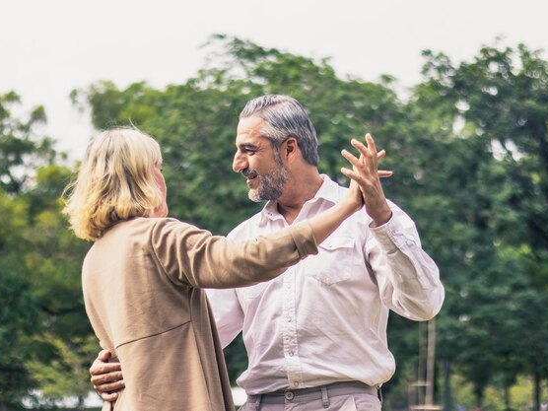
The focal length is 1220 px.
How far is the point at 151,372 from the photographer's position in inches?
130

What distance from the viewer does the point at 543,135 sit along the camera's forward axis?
98.4 feet

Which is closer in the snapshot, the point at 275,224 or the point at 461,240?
the point at 275,224

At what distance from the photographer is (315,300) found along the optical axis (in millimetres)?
3924

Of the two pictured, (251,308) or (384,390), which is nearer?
(251,308)

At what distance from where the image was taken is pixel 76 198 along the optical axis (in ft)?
11.5

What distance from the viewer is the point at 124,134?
3483mm

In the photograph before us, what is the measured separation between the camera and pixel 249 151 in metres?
4.10

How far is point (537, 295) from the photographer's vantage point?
28087 millimetres

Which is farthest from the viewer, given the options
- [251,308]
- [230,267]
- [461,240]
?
[461,240]

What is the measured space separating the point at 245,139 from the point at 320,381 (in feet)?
2.77

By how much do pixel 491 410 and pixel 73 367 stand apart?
14257 mm

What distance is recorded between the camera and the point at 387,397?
129 feet

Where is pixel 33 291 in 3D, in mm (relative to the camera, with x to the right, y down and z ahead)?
(-6046, 2151, 30695)

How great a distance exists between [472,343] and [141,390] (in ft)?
82.0

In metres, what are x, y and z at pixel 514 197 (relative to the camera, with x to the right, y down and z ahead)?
(5.68, -0.19, 28.88)

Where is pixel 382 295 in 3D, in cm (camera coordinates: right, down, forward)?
(34, 28, 386)

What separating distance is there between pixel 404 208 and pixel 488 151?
148 inches

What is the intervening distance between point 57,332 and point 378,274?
94.8 feet

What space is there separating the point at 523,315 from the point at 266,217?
24605 millimetres

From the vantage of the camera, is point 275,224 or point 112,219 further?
point 275,224

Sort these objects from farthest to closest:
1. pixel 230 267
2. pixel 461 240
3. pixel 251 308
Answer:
pixel 461 240
pixel 251 308
pixel 230 267

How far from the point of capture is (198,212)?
25916mm
